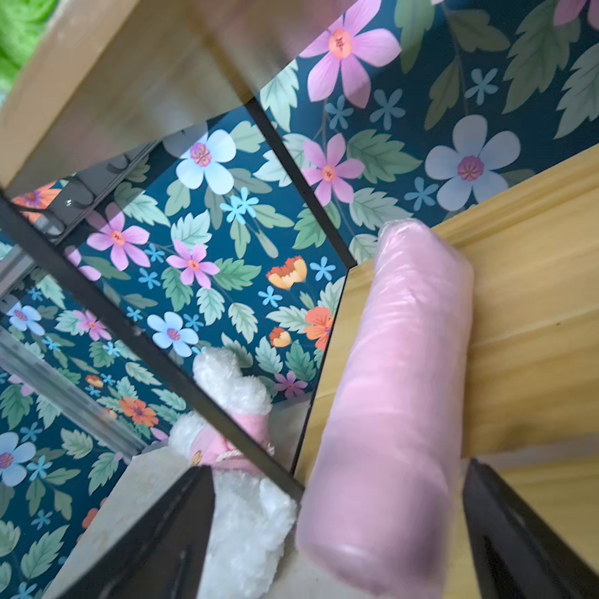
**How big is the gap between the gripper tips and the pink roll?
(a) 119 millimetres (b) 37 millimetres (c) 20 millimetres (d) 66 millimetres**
(b)

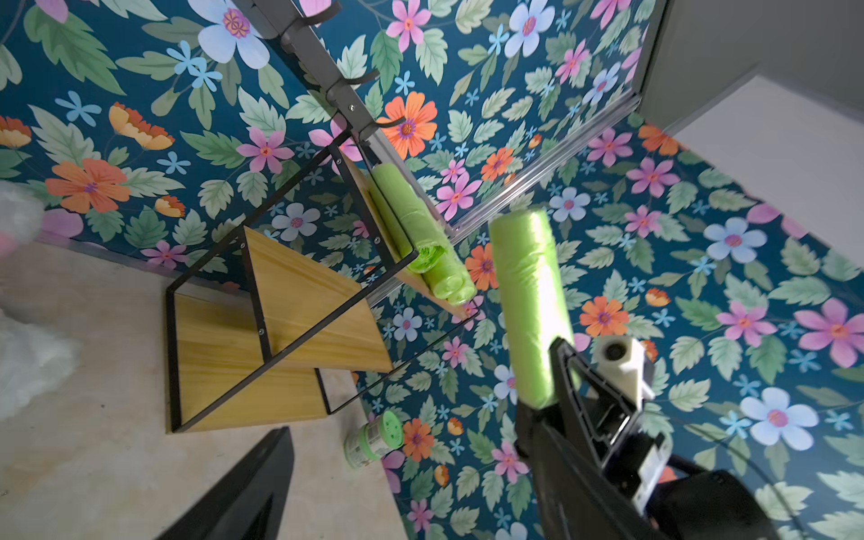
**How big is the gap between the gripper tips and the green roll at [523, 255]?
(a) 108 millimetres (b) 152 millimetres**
(b)

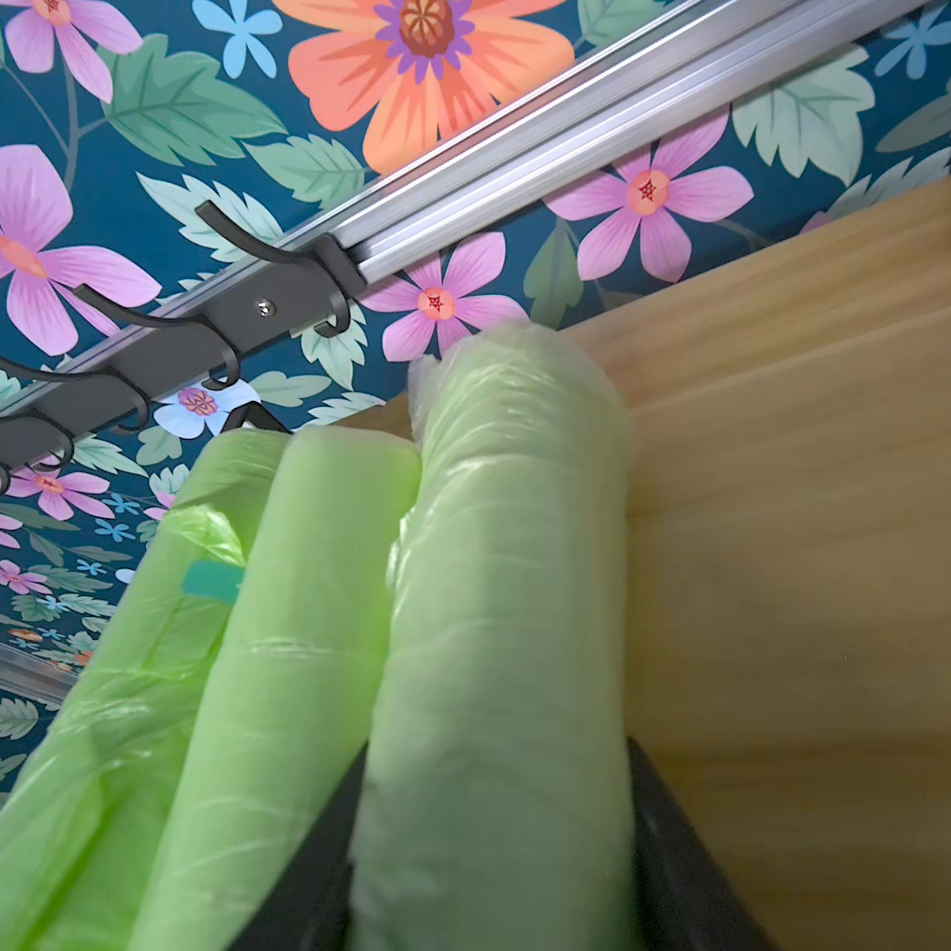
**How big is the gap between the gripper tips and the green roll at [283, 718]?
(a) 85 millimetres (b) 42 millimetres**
(b)

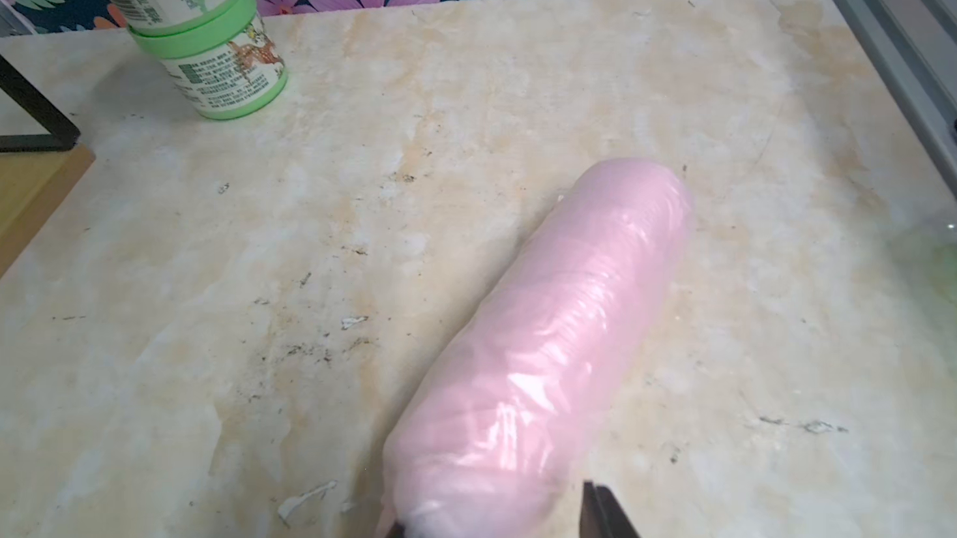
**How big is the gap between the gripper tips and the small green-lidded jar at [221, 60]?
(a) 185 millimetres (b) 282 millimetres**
(b)

